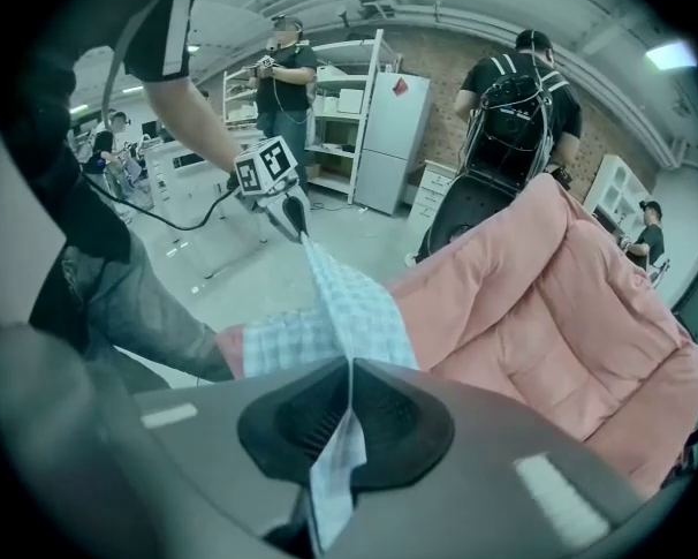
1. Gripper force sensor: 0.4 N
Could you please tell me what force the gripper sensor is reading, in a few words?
0.4 N
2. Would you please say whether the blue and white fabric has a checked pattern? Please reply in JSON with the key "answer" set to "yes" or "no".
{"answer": "yes"}
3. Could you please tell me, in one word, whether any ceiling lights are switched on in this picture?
Yes
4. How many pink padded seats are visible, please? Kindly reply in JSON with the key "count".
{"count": 1}
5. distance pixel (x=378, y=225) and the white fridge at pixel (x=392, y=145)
2.8 ft
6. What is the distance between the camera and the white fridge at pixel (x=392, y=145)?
4.8 ft
